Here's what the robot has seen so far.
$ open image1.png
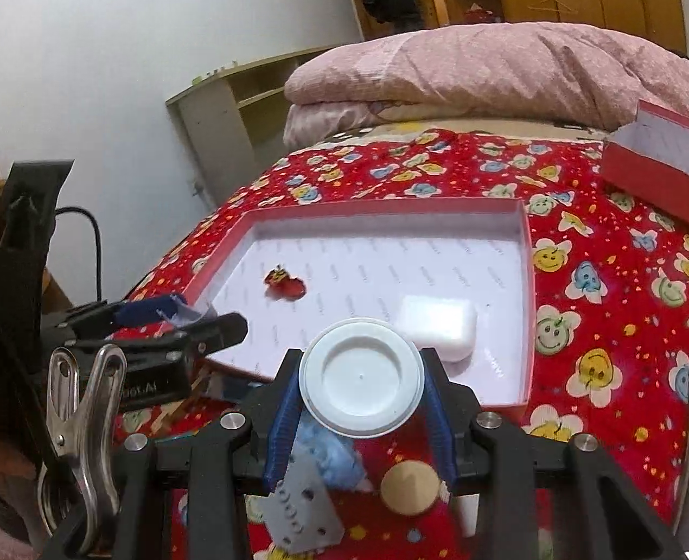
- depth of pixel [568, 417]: 14.8 cm
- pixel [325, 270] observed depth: 29.6 cm
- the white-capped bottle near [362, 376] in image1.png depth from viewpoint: 10.5 cm
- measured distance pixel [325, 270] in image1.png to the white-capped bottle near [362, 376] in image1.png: 19.6 cm
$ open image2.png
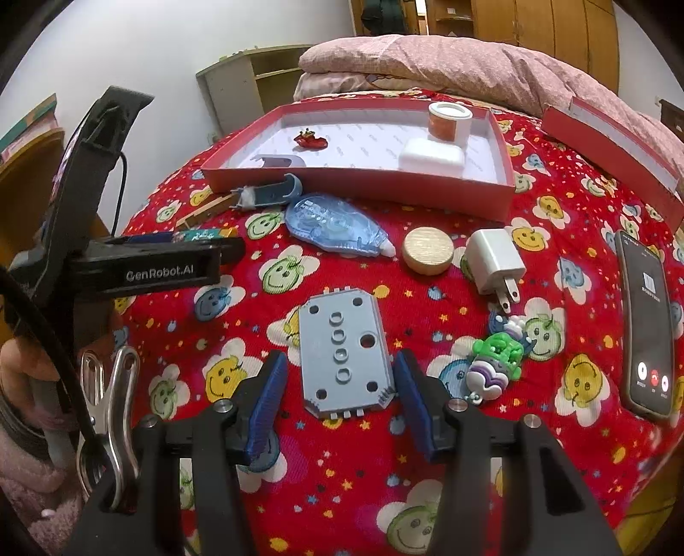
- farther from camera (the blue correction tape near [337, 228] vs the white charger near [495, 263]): The blue correction tape
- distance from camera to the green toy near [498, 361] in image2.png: 9.8 cm
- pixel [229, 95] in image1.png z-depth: 115.2 cm
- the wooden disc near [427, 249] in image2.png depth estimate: 14.6 cm
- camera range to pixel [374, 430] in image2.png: 10.6 cm
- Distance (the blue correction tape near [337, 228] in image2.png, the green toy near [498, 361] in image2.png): 12.1 cm
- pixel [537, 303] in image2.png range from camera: 12.3 cm
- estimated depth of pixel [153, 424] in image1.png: 22.3 cm
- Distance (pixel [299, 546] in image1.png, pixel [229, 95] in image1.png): 142.4 cm
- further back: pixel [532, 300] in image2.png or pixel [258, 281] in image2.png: Pixel [258, 281] in image2.png
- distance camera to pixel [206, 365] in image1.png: 24.1 cm
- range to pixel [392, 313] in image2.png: 13.8 cm
